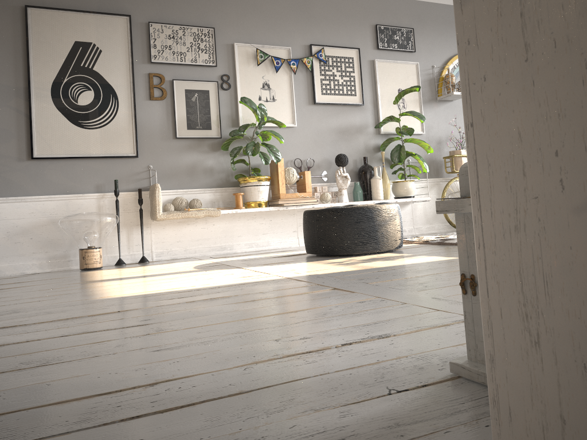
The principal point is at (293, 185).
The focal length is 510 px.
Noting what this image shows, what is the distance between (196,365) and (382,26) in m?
4.99

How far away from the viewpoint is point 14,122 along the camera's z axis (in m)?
3.96

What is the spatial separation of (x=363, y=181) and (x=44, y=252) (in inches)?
115

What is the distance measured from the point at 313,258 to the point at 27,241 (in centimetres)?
224

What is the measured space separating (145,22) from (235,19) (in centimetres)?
84

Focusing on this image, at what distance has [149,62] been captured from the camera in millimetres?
4431

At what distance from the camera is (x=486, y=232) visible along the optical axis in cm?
55

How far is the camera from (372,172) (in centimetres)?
507

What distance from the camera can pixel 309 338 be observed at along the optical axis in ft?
4.15

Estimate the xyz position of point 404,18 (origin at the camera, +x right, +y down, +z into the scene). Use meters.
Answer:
(1.23, -1.86, 5.64)

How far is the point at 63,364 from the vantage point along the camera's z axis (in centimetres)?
121

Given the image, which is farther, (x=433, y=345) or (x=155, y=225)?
(x=155, y=225)

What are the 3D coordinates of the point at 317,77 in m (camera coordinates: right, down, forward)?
(0.24, -1.08, 5.09)

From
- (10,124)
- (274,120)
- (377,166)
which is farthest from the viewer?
(377,166)

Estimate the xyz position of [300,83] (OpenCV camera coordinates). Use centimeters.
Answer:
(7, -101, 503)

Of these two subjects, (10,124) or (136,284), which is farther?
(10,124)

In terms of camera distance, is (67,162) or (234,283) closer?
(234,283)

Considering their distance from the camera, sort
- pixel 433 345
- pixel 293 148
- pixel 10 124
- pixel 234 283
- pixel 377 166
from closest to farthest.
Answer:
pixel 433 345 < pixel 234 283 < pixel 10 124 < pixel 293 148 < pixel 377 166

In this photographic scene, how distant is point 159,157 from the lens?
173 inches

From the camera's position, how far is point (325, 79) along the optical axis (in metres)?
5.13

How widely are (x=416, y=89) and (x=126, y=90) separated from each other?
9.10ft

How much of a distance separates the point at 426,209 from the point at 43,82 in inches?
154

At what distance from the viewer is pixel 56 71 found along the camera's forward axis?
4095mm
